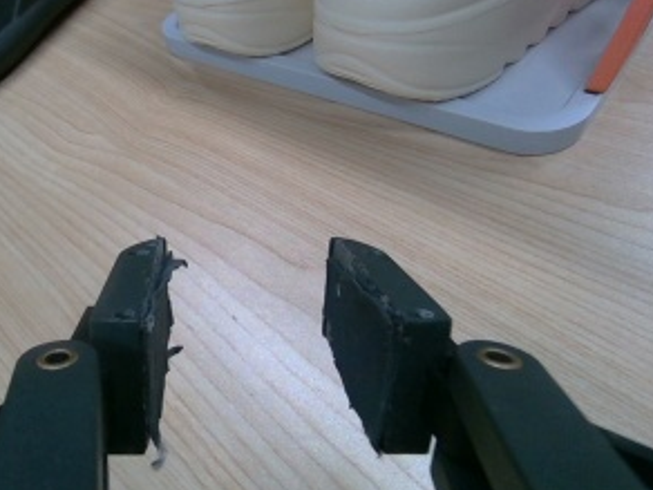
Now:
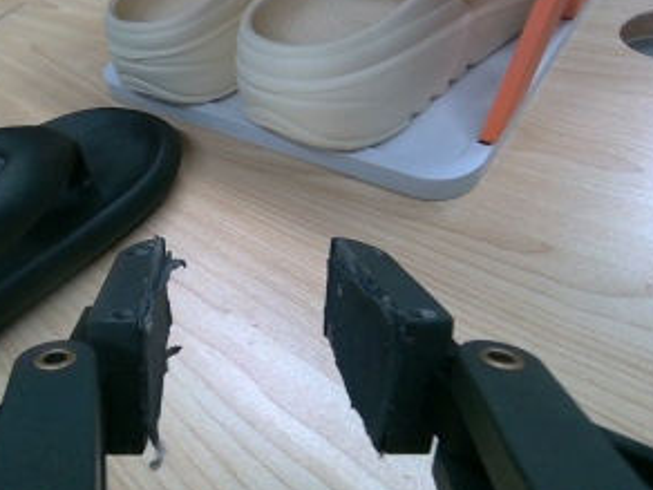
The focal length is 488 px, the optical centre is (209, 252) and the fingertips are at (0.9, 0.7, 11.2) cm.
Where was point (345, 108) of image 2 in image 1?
[437, 52]
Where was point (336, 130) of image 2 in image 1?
[424, 78]
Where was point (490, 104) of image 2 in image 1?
[601, 49]
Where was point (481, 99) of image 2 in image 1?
[587, 46]
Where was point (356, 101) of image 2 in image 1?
[450, 45]
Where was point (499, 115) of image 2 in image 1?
[613, 60]
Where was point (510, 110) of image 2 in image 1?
[625, 56]
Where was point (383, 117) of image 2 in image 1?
[478, 64]
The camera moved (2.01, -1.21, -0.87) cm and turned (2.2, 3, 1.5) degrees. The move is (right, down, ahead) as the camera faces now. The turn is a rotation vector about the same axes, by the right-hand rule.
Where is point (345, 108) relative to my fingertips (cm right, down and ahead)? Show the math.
Same point in image 1: (437, 52)
Lens distortion: small
Corrected for the turn = (437, 52) rotated by (-2.2, -3, -1.5) degrees = (399, 72)
Parallax in x = 399 - 345 = 54 px
Pixels from centre = 399 - 209 = 190 px
Depth = (focal length × move right - pixels from centre × move ahead) / parallax = (488 × 2.01 - 190 × (-0.87)) / 54 = (980.88 - (-165.3)) / 54 = 1146.18 / 54 = 21.2 cm
Right of the camera = (x - centre x) × depth / focal length = (345 - 209) × 21.2 / 488 = 5.9 cm
Down from the camera = (y - centre y) × depth / focal length = (108 - 252) × 21.2 / 488 = -6.3 cm
From the fingertips = (right, down, depth) - fingertips = (5.9, -6.3, 21.2) - (0.9, 0.7, 11.2) = (5.0, -7.0, 10.0) cm
Between the fingers? no
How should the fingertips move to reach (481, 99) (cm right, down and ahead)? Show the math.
Same point in image 1: (587, 46)
Lens distortion: small
Corrected for the turn = (587, 46) rotated by (-2.2, -3, -1.5) degrees = (537, 66)
Parallax in x = 537 - 481 = 56 px
Pixels from centre = 537 - 209 = 328 px
Depth = (focal length × move right - pixels from centre × move ahead) / parallax = (488 × 2.01 - 328 × (-0.87)) / 56 = (980.88 - (-285.36)) / 56 = 1266.24 / 56 = 22.6 cm
Right of the camera ≈ 12.7 cm
Down from the camera ≈ -7.2 cm
From the fingertips = (right, down, depth) - fingertips = (12.7, -7.2, 22.6) - (0.9, 0.7, 11.2) = (11.8, -7.9, 11.4) cm
Between the fingers? no
